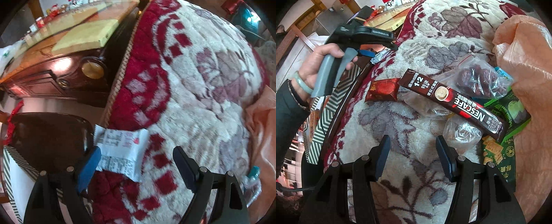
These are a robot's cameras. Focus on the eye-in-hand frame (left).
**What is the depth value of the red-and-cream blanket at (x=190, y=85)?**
Depth: 17.2 centimetres.

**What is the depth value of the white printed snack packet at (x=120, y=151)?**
Depth: 11.3 centimetres.

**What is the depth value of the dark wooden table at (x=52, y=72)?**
Depth: 30.3 centimetres.

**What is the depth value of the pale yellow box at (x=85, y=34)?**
Depth: 18.6 centimetres.

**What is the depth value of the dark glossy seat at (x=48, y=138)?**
Depth: 11.9 centimetres.

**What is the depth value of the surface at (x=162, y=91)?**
Depth: 16.3 centimetres.

